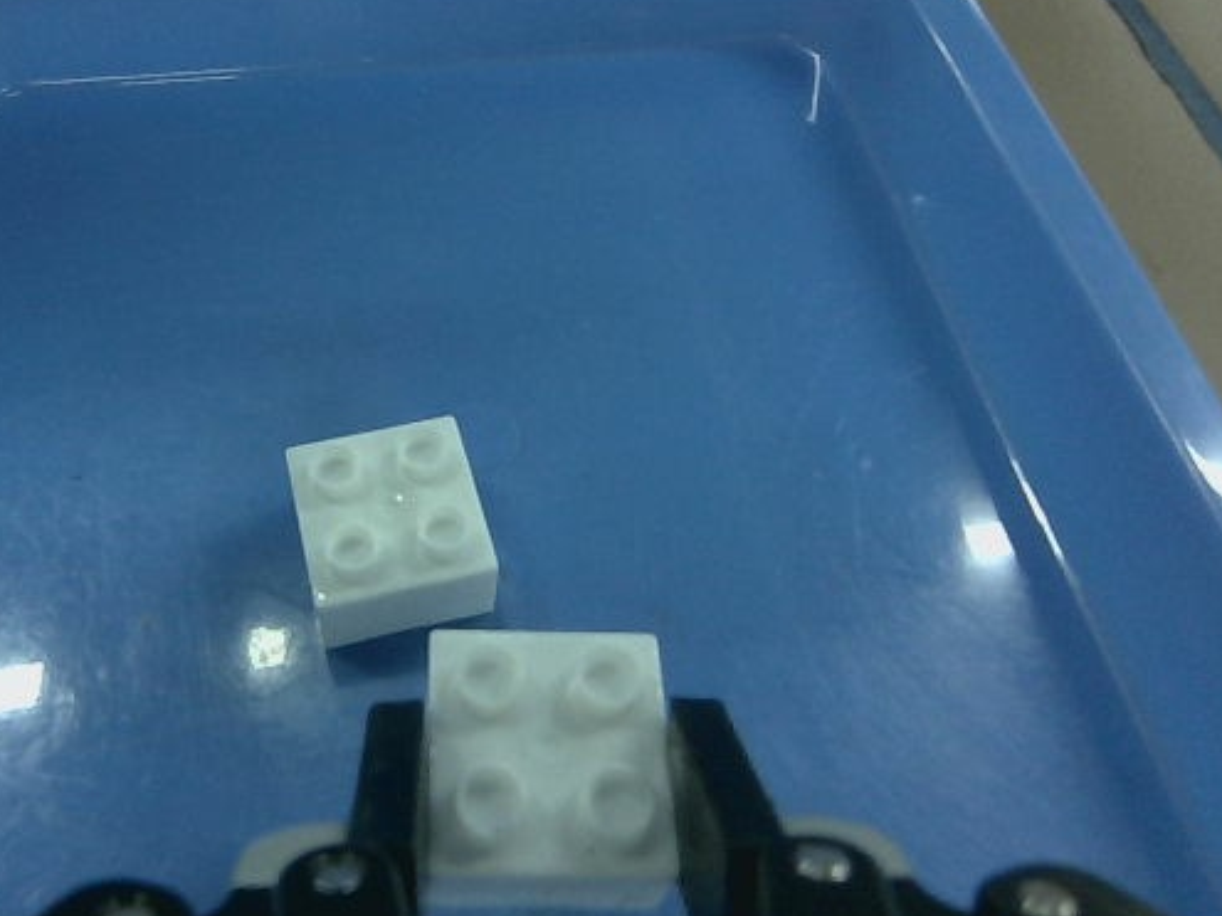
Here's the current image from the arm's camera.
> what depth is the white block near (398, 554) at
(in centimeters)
20 cm
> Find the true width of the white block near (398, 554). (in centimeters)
3 cm
